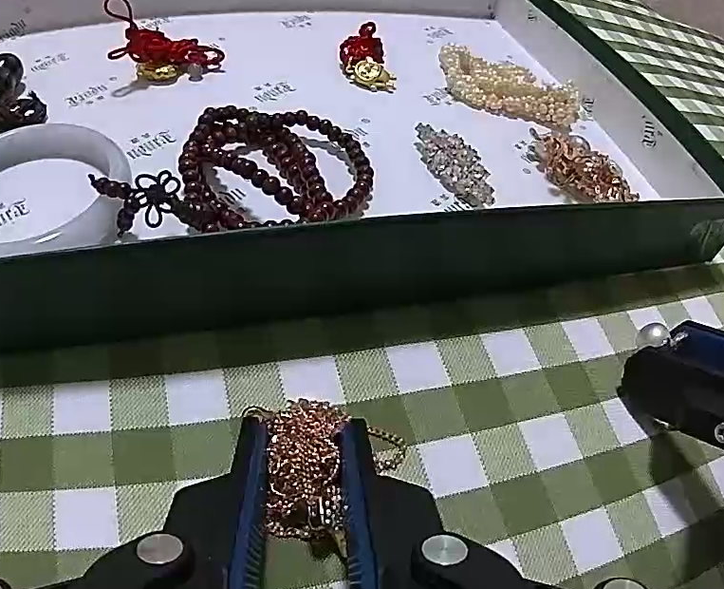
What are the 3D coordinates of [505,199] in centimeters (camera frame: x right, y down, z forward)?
(5.2, -3.4, 20.6)

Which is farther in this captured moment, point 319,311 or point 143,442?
point 319,311

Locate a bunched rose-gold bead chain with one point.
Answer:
[306,461]

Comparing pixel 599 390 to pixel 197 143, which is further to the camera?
pixel 197 143

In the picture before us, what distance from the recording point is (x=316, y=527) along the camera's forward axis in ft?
0.389

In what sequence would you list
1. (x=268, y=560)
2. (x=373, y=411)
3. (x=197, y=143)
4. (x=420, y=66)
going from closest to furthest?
1. (x=268, y=560)
2. (x=373, y=411)
3. (x=197, y=143)
4. (x=420, y=66)

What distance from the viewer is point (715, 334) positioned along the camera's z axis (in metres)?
0.151

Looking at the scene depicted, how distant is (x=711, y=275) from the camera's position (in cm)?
20.5

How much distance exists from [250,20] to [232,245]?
19.7 centimetres

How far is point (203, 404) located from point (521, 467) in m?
0.080

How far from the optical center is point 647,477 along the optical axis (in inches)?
5.58

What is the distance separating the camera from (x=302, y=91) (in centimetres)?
23.2

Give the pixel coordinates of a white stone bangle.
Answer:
(27, 211)

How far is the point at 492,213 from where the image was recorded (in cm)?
14.3

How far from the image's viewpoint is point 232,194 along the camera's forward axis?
0.183 metres

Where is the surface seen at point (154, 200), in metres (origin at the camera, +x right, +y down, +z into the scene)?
(-0.057, -0.026, 0.154)

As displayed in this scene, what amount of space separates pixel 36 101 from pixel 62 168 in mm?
40

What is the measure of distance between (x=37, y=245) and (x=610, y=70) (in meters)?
0.249

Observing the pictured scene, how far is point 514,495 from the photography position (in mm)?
133
